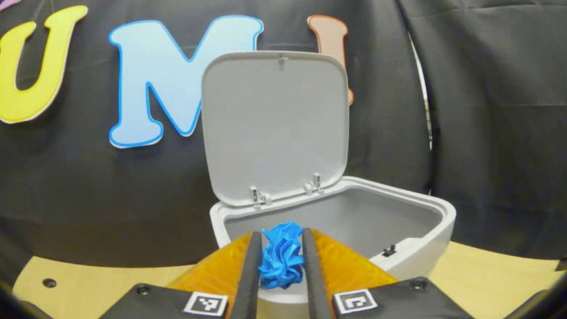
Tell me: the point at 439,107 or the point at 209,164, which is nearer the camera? the point at 209,164
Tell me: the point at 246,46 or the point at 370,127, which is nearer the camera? the point at 246,46
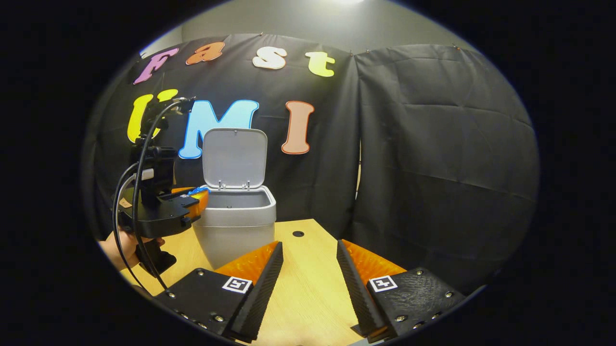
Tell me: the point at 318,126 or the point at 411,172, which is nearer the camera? the point at 411,172
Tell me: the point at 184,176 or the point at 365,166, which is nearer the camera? the point at 184,176
